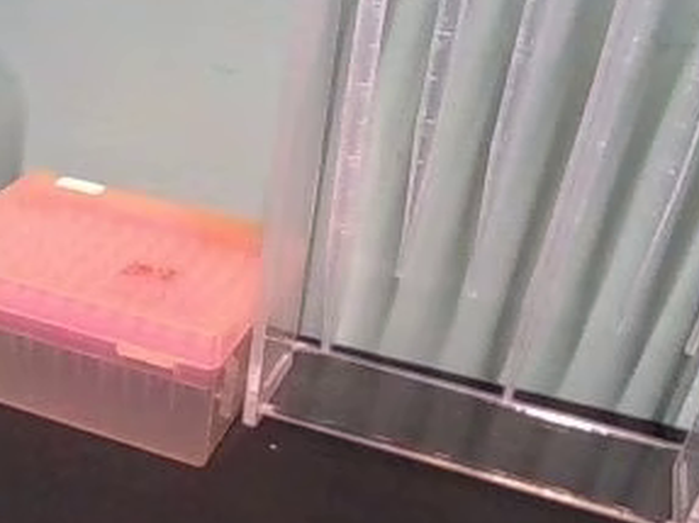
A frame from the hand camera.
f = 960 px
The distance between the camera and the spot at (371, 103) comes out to 0.347m.
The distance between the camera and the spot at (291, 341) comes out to 0.375m.
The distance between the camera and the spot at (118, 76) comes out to 0.370m.
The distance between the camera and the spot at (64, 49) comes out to 0.371m.
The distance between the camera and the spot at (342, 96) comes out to 0.349m.
